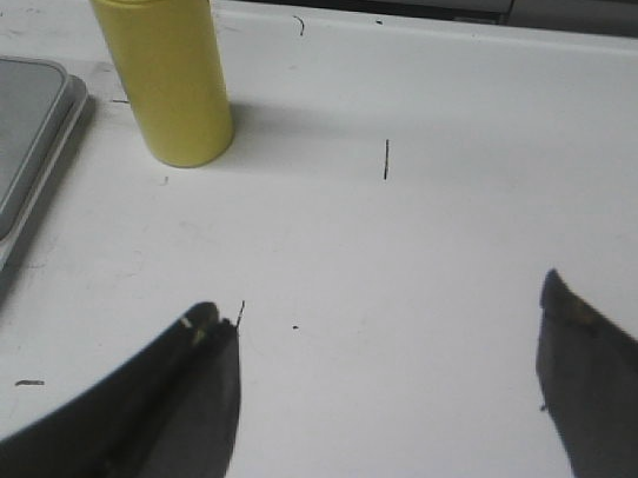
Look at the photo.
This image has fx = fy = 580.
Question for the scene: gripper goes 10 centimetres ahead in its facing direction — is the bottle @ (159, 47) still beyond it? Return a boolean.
true

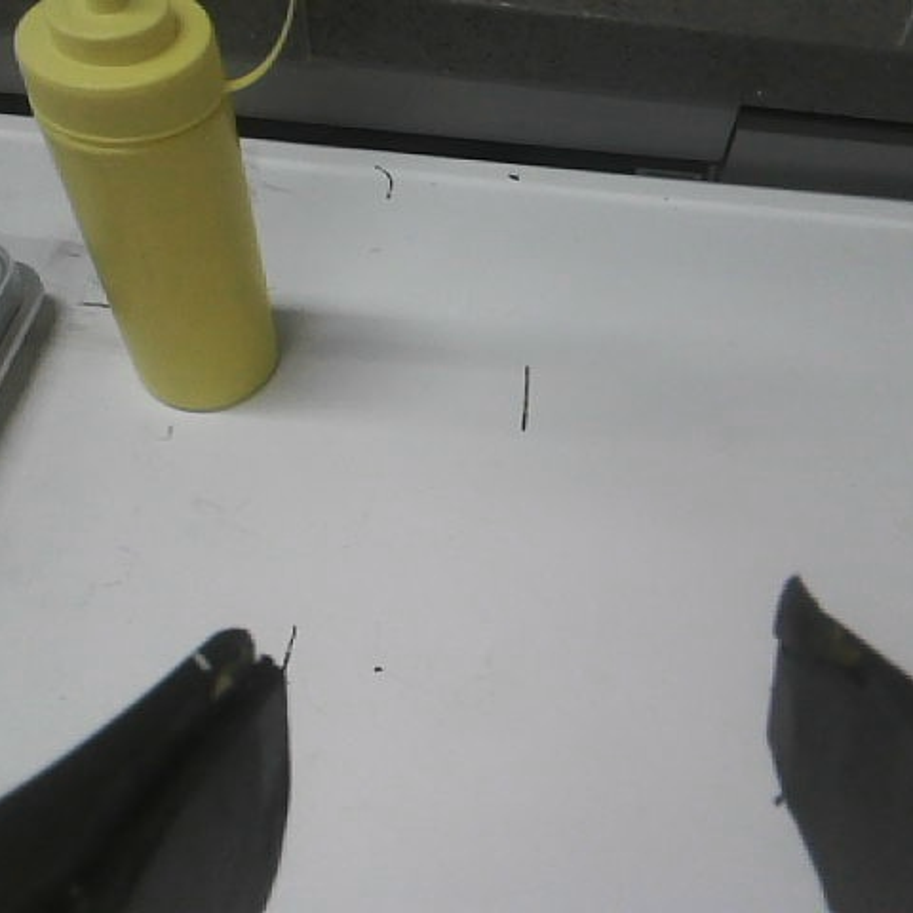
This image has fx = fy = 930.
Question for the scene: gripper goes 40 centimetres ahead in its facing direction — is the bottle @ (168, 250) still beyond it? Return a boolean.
false

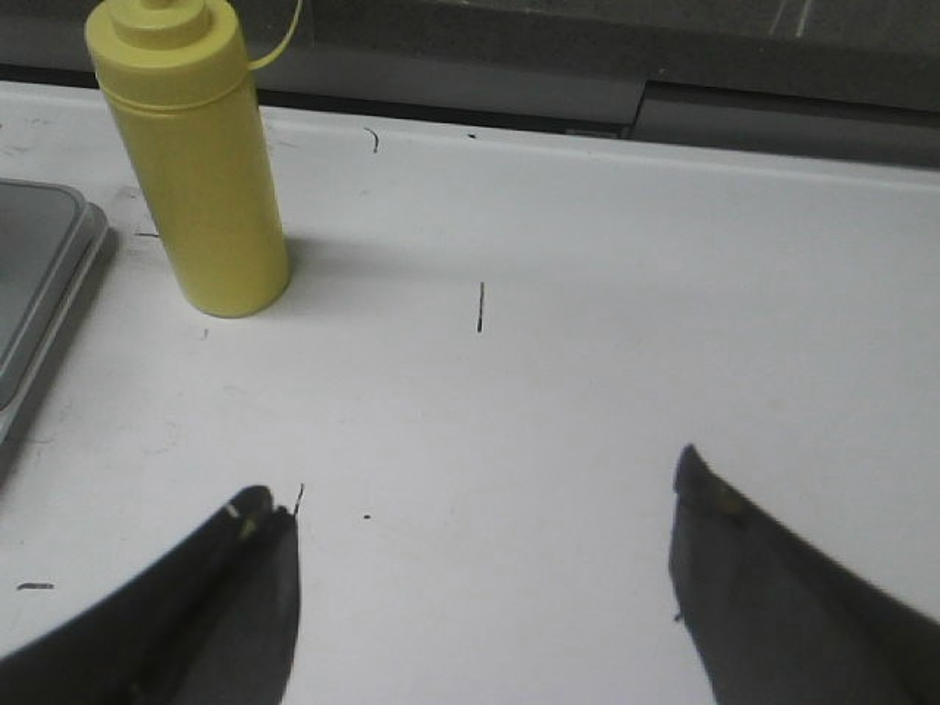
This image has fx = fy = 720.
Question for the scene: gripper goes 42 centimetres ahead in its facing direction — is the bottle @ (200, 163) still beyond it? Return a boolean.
false

